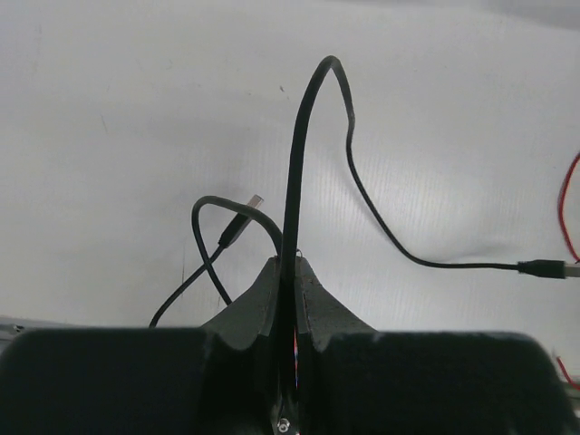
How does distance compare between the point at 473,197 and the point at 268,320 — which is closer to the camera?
the point at 268,320

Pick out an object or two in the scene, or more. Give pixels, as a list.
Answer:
- black cable (296,153)

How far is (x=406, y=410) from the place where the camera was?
2.9 centimetres

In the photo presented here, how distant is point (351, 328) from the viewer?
75 millimetres

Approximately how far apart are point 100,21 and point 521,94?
0.43 m

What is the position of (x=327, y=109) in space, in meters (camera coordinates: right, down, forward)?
(0.047, -0.119, 0.358)

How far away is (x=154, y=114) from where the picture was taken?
14.33 inches

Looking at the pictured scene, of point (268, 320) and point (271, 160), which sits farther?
point (271, 160)

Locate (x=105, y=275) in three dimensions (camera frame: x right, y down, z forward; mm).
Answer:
(-191, 54, 389)

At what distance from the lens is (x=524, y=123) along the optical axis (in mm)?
353

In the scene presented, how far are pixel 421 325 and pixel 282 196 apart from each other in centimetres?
21.0

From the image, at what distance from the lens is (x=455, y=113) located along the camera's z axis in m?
0.35

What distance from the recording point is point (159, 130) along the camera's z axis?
366 millimetres

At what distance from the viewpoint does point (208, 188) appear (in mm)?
372

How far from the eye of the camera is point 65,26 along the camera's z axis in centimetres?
35.5

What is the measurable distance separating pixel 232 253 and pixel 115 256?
0.13m

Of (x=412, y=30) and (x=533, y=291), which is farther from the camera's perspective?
(x=533, y=291)

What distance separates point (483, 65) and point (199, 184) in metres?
0.32
